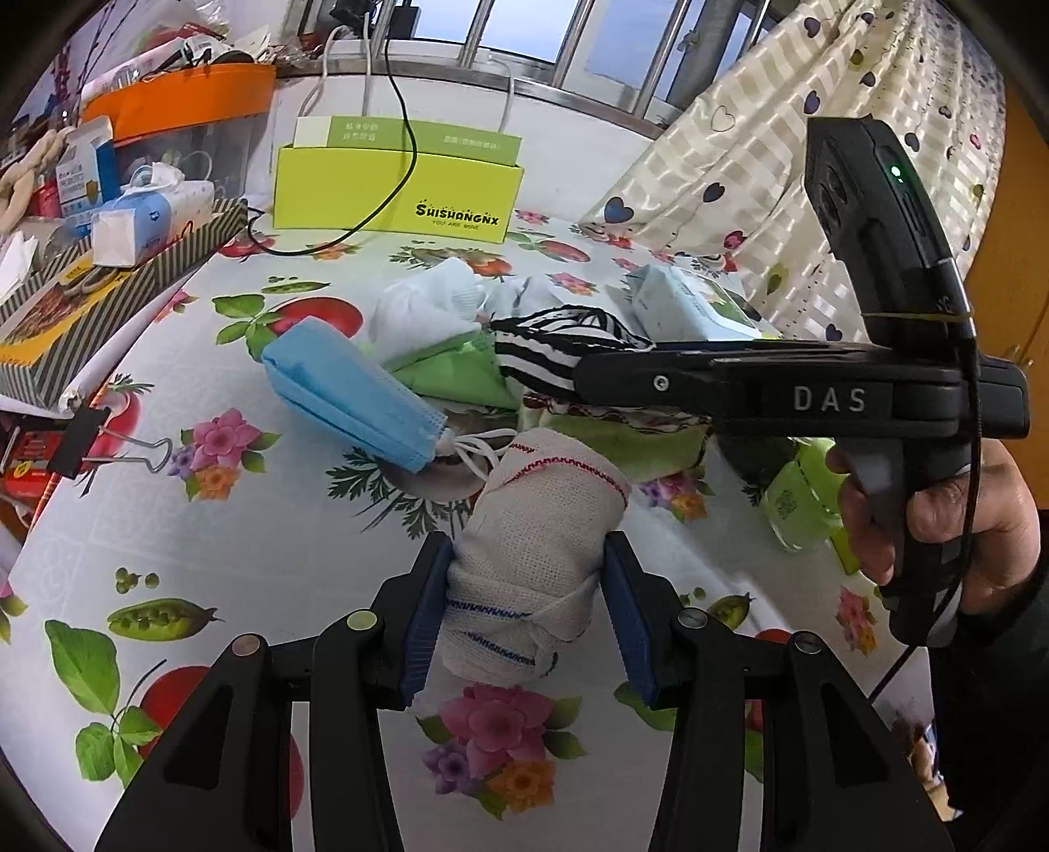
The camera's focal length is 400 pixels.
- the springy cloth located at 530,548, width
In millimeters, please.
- 41 mm
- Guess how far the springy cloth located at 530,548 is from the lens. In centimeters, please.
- 10.3 cm
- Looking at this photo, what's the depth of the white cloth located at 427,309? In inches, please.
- 7.9 in
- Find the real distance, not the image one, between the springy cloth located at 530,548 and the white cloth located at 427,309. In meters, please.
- 0.147 m
